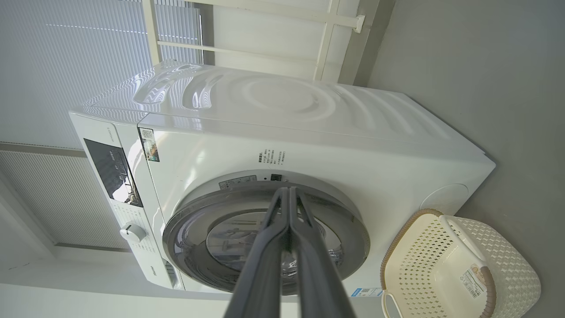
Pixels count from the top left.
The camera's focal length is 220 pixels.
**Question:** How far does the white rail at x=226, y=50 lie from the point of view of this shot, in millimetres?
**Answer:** Roughly 1165 millimetres

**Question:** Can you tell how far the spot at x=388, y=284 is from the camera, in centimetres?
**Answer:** Roughly 58.4 centimetres

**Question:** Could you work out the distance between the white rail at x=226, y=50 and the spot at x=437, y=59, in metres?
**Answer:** Roughly 0.993 metres

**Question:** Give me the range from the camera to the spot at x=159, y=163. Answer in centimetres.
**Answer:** Roughly 39.1 centimetres

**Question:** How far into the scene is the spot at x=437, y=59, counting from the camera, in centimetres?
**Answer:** Roughly 64.6 centimetres

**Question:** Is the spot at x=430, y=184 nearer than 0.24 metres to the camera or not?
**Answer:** Nope

